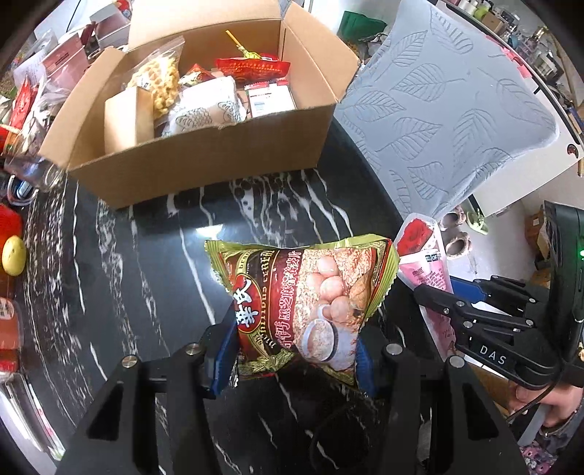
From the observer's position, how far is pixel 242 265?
0.339 feet

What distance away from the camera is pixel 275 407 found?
161mm

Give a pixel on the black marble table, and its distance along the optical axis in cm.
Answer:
(120,255), 18.1 cm

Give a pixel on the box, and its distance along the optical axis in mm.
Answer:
(204, 160), 165 mm

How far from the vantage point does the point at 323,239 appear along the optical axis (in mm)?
205

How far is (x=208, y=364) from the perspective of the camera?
0.231 feet

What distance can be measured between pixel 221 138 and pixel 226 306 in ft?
0.441

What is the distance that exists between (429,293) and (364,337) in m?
0.109

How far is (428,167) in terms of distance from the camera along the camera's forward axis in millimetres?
405

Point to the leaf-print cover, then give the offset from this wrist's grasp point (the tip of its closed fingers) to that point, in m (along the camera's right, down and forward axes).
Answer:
(449, 109), offset (0.331, -0.322, 0.184)

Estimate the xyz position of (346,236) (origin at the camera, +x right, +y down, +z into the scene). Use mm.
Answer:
(52, -10, 208)

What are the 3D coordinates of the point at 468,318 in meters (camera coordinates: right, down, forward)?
(0.120, 0.048, 0.110)

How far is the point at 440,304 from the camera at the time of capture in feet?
0.465

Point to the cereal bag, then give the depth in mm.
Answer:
(303,303), 90 mm

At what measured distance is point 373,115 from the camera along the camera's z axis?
0.449m

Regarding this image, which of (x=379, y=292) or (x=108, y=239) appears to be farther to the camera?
(x=108, y=239)

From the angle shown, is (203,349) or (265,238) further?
(265,238)

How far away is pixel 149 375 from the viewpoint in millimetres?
63

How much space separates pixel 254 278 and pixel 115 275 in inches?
7.05

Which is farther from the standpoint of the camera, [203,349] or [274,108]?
[274,108]

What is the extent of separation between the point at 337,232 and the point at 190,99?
8.31 inches
